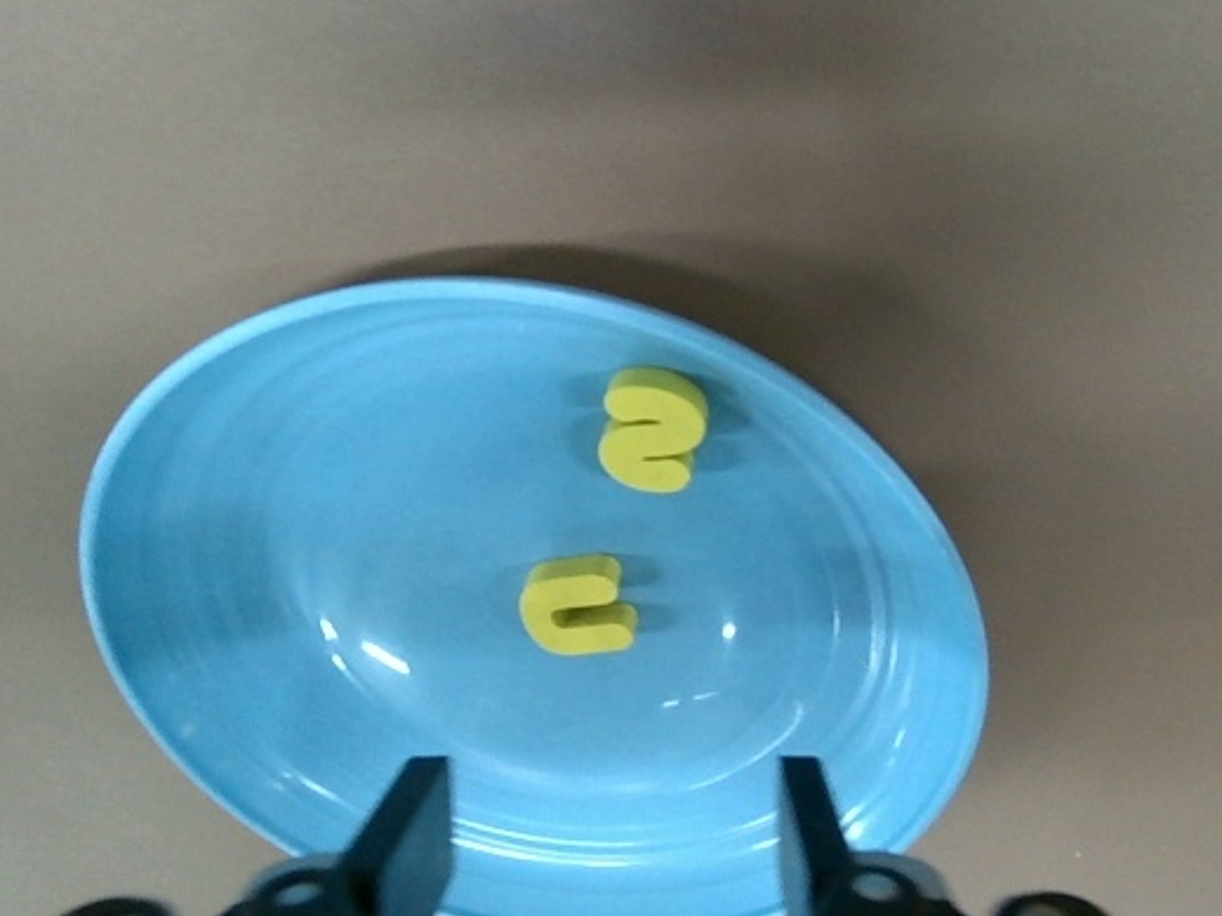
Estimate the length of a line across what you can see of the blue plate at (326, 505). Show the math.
Real size ~ 18.9 cm
Edges: (113, 429), (956, 782)
Size in pixels = sqrt((956 - 113)**2 + (782 - 429)**2) = 914 px
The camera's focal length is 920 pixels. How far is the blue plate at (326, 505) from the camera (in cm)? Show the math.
Distance from the camera = focal length * real size / size in pixels = 920 * 18.9 / 914 = 19.0 cm
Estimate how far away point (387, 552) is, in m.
0.207
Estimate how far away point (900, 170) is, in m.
0.159
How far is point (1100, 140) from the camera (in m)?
0.154
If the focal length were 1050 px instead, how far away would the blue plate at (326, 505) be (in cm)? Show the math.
Distance from the camera = focal length * real size / size in pixels = 1050 * 18.9 / 914 = 21.7 cm
